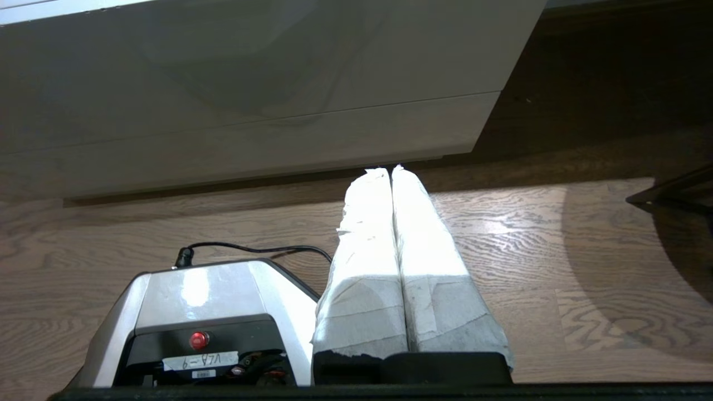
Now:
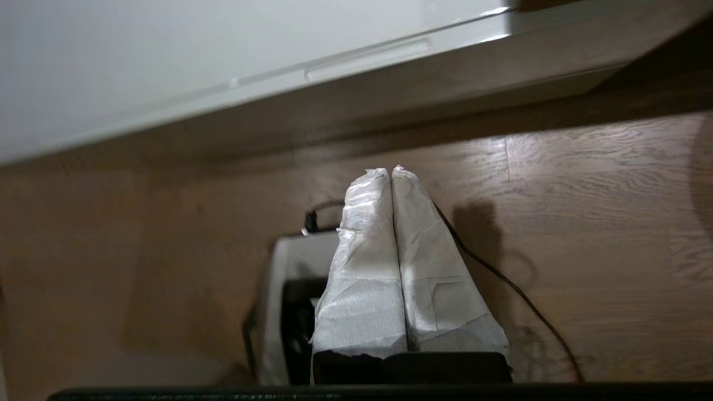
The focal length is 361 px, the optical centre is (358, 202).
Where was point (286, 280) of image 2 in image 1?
[134, 331]
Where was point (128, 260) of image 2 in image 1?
out of view
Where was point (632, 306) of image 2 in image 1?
[533, 376]
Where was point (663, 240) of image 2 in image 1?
[552, 302]
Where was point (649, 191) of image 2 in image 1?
[534, 252]
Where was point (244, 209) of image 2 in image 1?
[106, 263]
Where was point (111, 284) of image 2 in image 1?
out of view
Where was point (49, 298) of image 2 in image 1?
out of view
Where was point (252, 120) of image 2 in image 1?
[123, 81]
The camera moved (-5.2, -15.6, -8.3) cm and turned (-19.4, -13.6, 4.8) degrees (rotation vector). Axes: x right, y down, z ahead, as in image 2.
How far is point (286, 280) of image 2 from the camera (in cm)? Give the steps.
Match in image 1: (134, 331)
Lens distortion: small
Corrected for the turn = (134, 331) rotated by (19.4, 13.6, -4.8) degrees = (254, 209)
Shift in y = 209 - 280 = -71 px
Pixels from centre = 209 - 202 = 7 px
Depth = (focal length · move down - pixels from centre · move ahead) / shift = (361 · (-15.6) - 7 · (-8.3)) / (-71) = (-5631.6 - (-58.1)) / (-71) = -5573.5 / (-71) = 78.5 cm
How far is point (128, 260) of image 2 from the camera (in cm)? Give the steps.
Match in image 1: out of view, so can't triangulate
Depth ≈ 132.7 cm
